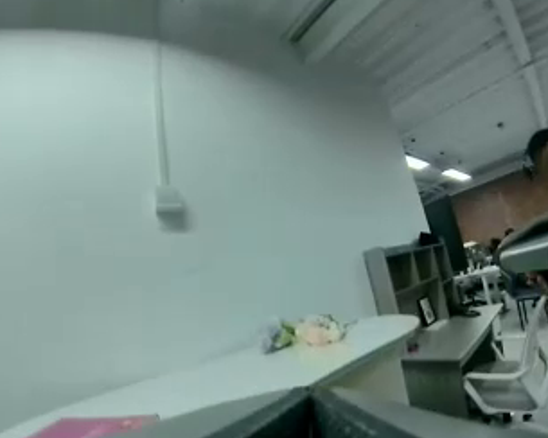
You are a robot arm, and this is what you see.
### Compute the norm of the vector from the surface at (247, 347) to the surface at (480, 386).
about 1.19 metres

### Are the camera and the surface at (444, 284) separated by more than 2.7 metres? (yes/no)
no

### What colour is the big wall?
The big wall is white.

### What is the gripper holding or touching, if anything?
The gripper doesn't appear to be holding or touching anything.

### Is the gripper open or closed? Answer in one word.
Closed

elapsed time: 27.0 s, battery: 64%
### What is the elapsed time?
27.0 s

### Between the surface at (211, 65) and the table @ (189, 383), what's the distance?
about 1.38 metres

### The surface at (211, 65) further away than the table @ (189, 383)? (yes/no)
yes

